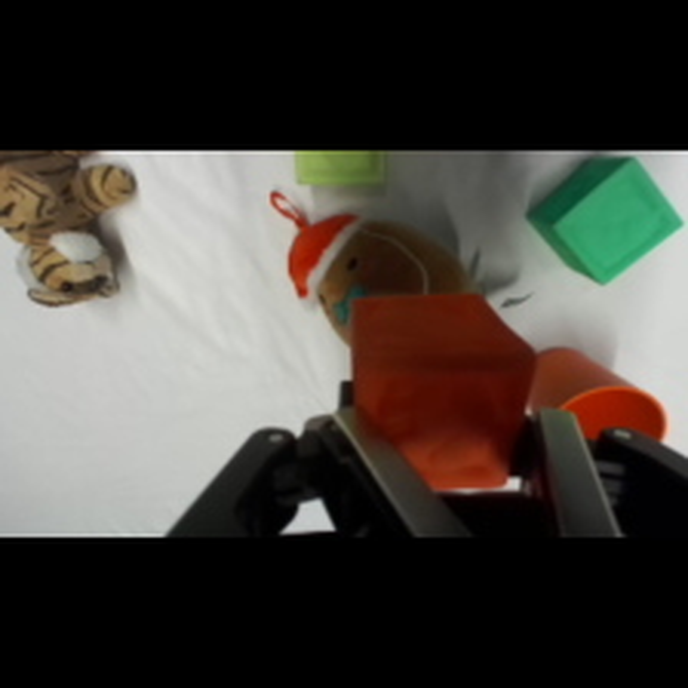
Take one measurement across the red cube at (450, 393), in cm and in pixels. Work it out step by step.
True size ≈ 5.2 cm
Opposite edges: (354, 393), (526, 393)
Size in the image = 526 − 354 = 172 px
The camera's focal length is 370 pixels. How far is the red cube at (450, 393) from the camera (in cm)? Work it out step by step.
Depth = focal length × true size ÷ size in the image = 370 × 5.2 ÷ 172 = 11.2 cm
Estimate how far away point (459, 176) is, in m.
0.273
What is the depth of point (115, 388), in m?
0.376
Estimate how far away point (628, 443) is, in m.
0.103
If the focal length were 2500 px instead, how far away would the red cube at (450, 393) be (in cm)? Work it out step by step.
Depth = focal length × true size ÷ size in the image = 2500 × 5.2 ÷ 172 = 75.6 cm
